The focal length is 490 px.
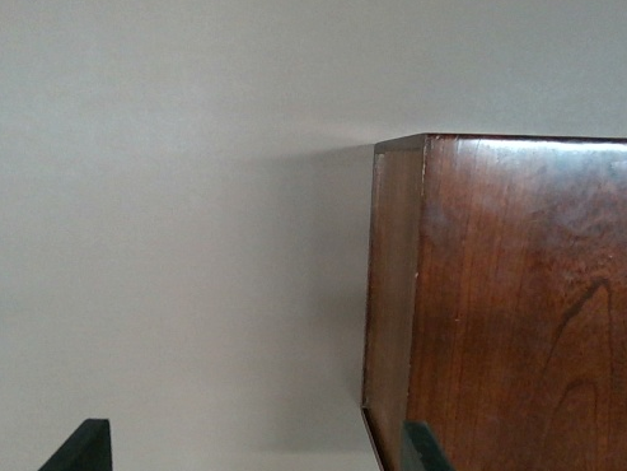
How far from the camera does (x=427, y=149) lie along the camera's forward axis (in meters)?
0.402

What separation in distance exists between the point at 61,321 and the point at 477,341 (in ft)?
1.646

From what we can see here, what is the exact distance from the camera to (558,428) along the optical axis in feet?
1.445

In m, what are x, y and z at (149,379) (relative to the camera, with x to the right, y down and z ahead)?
(-0.217, 0.190, 0.630)

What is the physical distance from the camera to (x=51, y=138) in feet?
1.911

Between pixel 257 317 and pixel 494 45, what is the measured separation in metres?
0.435

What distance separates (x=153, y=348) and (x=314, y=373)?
214 millimetres

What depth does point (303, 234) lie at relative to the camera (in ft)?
2.024

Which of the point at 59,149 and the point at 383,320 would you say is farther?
the point at 59,149

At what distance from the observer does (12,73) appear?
569 mm

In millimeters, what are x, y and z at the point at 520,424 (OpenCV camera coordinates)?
(184, 168, 438)

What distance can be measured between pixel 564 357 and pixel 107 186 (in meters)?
0.524

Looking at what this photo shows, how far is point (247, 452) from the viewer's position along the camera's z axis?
65.2 centimetres

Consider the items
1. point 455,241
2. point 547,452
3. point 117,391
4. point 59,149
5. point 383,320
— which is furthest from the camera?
point 117,391

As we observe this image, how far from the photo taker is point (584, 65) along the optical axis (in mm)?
610

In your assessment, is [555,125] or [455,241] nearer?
[455,241]

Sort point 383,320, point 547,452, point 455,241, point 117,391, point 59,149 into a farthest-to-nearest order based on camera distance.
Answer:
1. point 117,391
2. point 59,149
3. point 383,320
4. point 547,452
5. point 455,241

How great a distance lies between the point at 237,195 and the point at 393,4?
0.941 feet

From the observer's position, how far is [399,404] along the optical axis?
0.452m

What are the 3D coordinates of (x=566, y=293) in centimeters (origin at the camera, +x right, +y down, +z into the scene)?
(21.3, 4.9, 42.3)

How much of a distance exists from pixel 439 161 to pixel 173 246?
0.352 metres

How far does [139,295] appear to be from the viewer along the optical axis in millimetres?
614

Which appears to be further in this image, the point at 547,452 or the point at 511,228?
the point at 547,452
